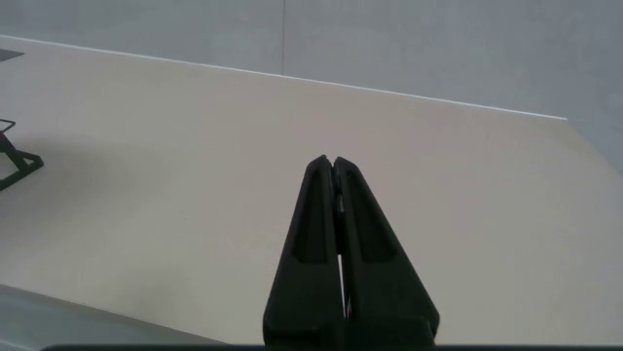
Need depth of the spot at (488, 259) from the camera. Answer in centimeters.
35.8 cm.
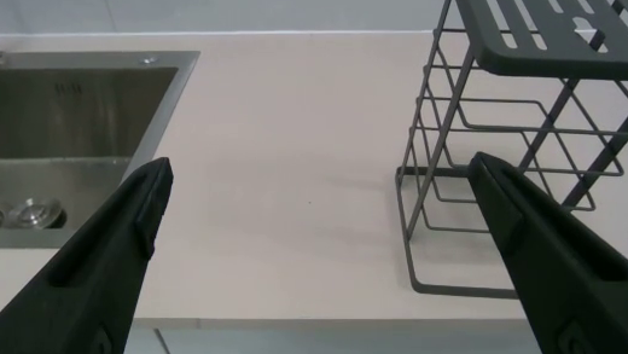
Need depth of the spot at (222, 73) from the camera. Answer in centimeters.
60.9 cm.
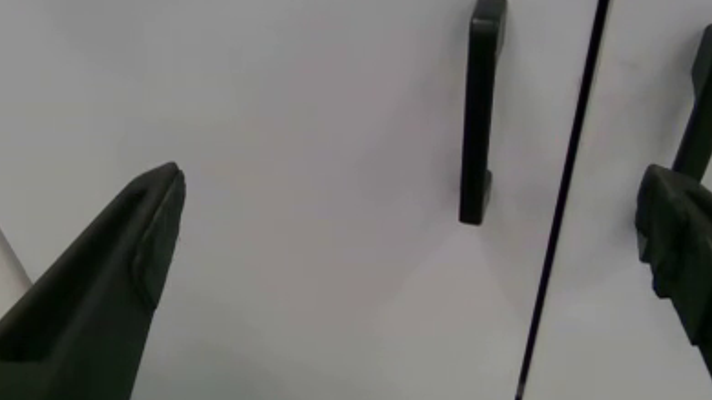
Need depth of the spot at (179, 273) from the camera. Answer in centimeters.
42.5 cm.
